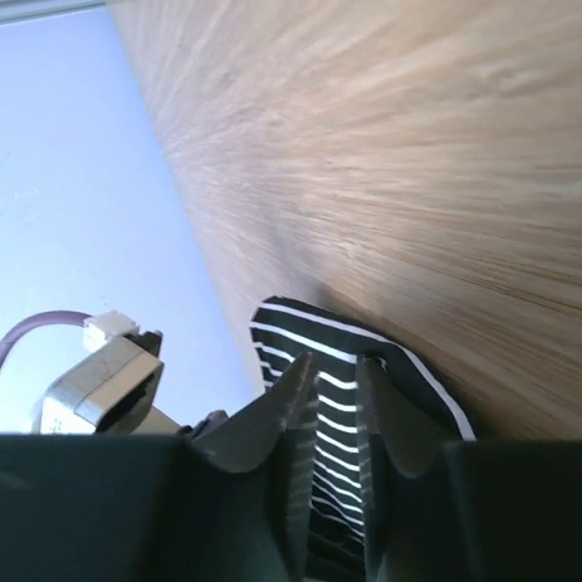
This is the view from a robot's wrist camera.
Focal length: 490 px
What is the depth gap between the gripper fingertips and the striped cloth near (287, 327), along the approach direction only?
Something like 3.8 centimetres.
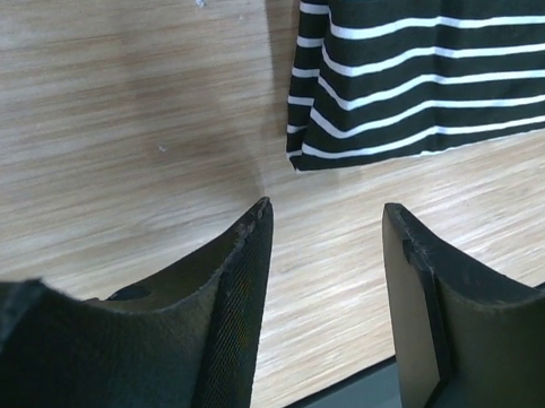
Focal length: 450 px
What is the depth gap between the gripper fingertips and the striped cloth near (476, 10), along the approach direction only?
Something like 3.9 centimetres.
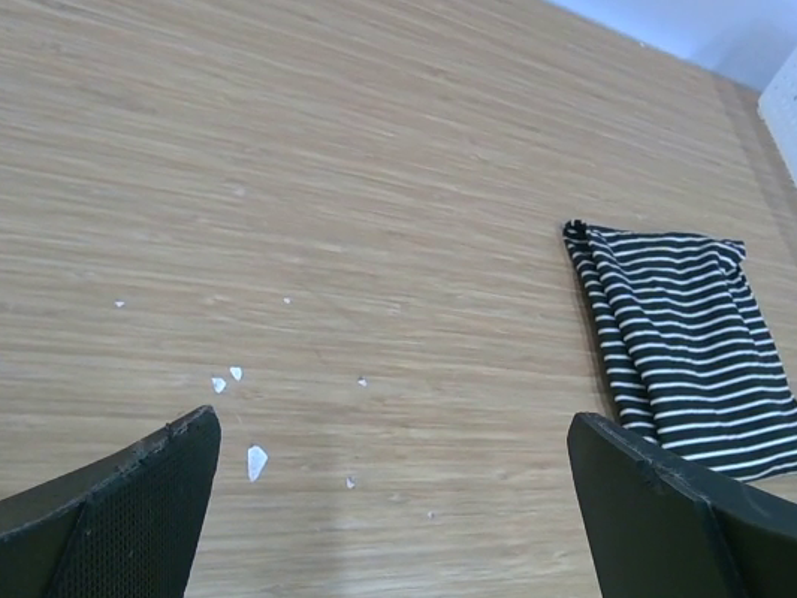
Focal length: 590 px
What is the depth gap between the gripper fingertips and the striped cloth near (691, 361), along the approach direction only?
Something like 17.3 centimetres.
